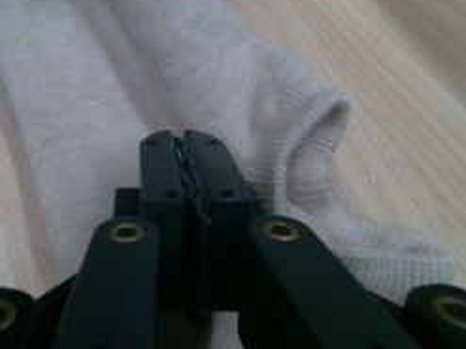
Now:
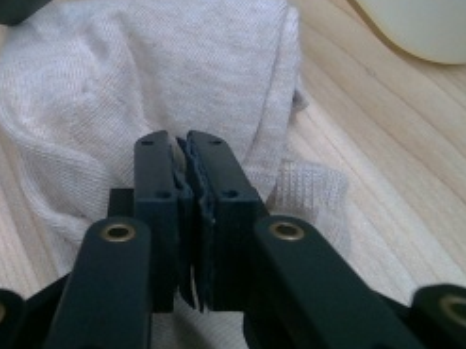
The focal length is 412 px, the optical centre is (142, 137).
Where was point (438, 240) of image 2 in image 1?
out of view
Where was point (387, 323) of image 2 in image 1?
on the gripper
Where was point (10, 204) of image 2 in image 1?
hidden
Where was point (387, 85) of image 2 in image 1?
out of view
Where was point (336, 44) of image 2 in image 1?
out of view
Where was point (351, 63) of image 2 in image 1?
out of view
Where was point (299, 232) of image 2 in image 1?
on the gripper
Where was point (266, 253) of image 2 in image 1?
on the gripper
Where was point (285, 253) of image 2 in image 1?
on the gripper
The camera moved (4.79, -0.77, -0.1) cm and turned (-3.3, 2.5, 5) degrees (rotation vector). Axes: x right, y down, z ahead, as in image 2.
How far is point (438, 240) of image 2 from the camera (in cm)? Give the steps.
Same point in image 1: out of view, so can't triangulate
Depth: about 12.0 cm
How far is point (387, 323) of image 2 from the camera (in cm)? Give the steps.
Same point in image 1: it moves with the camera, so can't triangulate
Depth: about 4.5 cm
